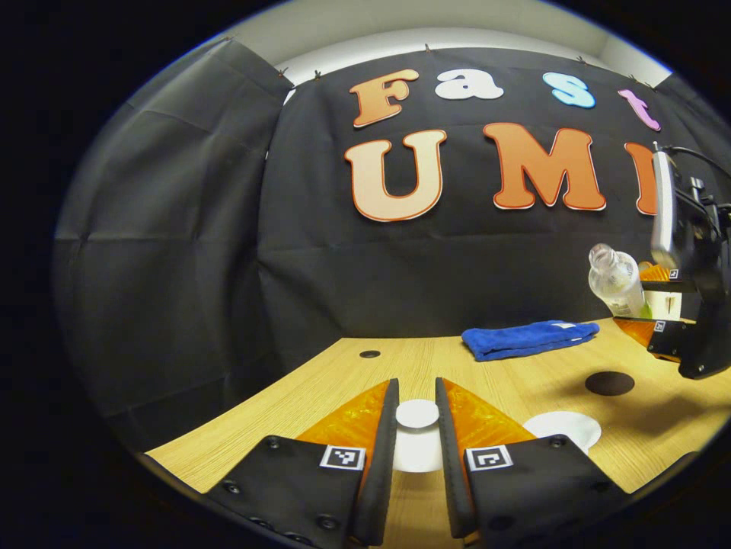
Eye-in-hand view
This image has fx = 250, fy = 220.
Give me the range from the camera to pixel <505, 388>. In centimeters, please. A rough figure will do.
35 centimeters
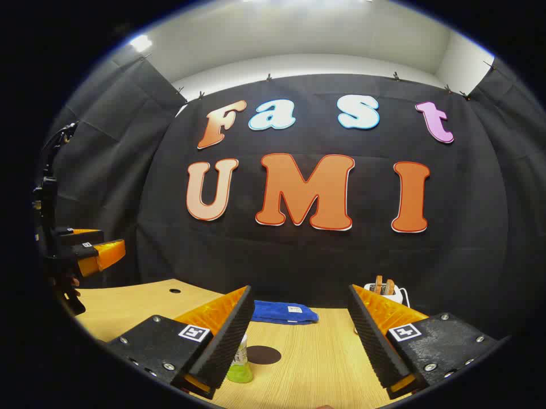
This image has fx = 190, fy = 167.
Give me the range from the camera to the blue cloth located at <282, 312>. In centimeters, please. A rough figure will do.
51 centimeters
